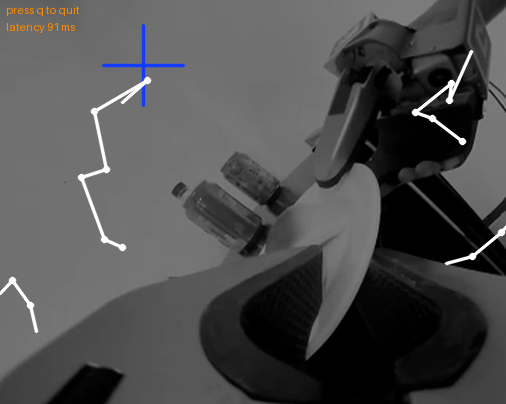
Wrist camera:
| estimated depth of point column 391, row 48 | 10 cm. |
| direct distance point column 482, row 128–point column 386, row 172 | 85 cm. |
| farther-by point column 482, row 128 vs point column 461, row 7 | 40 cm. |
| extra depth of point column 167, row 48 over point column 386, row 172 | 56 cm. |
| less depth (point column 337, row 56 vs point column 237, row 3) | Point column 337, row 56. |
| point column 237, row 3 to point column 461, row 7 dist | 75 cm. |
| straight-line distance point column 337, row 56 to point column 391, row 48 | 6 cm. |
